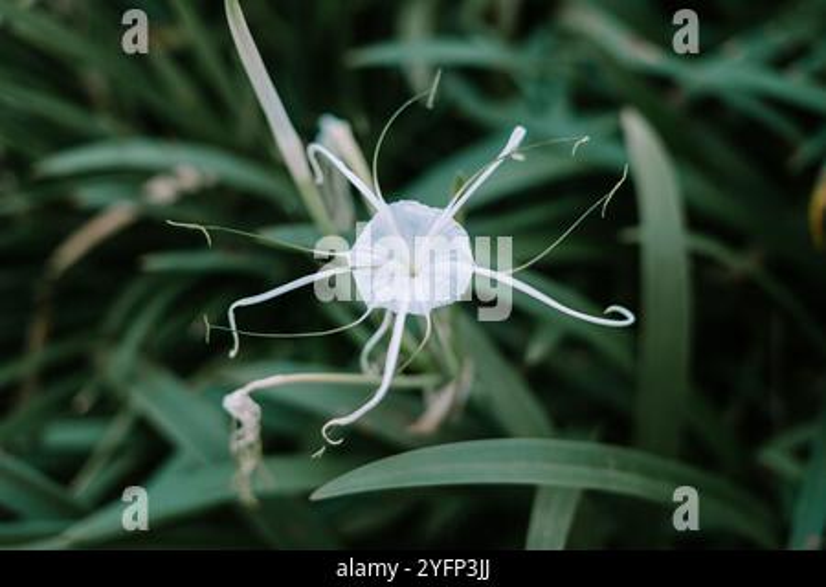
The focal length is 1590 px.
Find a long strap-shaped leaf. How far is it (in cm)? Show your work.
Location: (562, 476)
Opposite edges: (327, 483), (760, 505)
Apparent size = sqrt((760 - 327)^2 + (505 - 483)^2) = 434 px
Physical size ≈ 17.9 cm
Depth = focal length * physical size / apparent size = 1590 * 17.9 / 434 = 65.6 cm
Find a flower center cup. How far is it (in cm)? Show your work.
Location: (412, 259)
Opposite edges: (351, 257), (472, 263)
Apparent size = sqrt((472 - 351)^2 + (263 - 257)^2) = 121 px
Physical size ≈ 4.1 cm
Depth = focal length * physical size / apparent size = 1590 * 4.1 / 121 = 53.9 cm
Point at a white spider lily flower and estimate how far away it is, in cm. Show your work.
Location: (408, 274)
Opposite edges: (232, 354), (522, 138)
Apparent size = sqrt((522 - 232)^2 + (354 - 138)^2) = 362 px
Physical size ≈ 12.2 cm
Depth = focal length * physical size / apparent size = 1590 * 12.2 / 362 = 53.6 cm
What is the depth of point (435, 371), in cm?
69.5
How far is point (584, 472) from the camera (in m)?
0.663
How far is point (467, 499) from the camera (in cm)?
81.9
